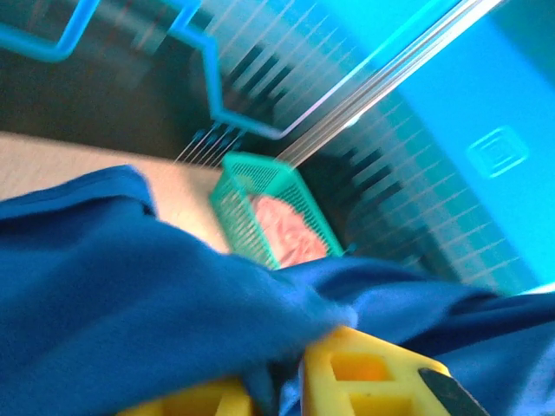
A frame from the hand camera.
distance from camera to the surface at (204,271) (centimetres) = 7.5
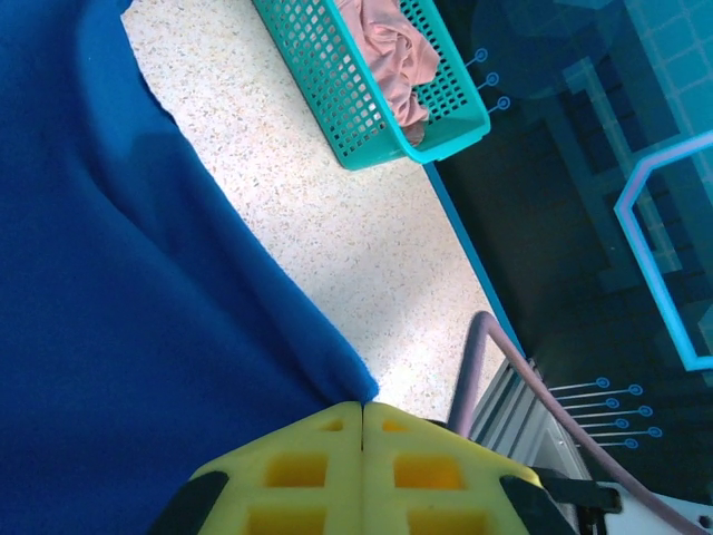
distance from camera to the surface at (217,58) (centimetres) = 42.7
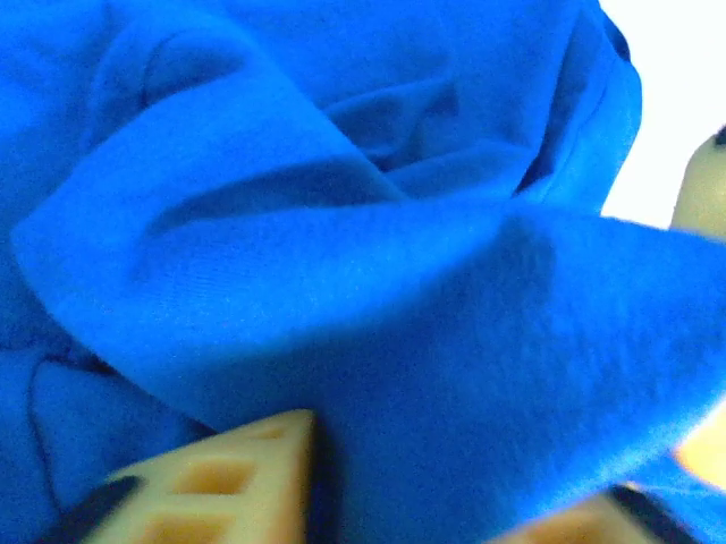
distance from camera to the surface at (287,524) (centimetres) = 6.9
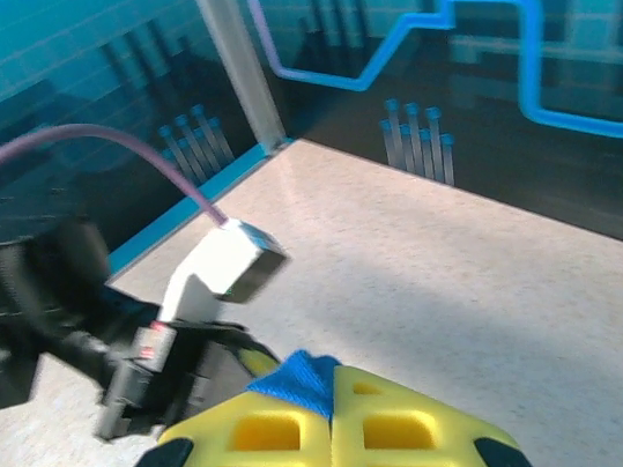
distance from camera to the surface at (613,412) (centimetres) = 40.6
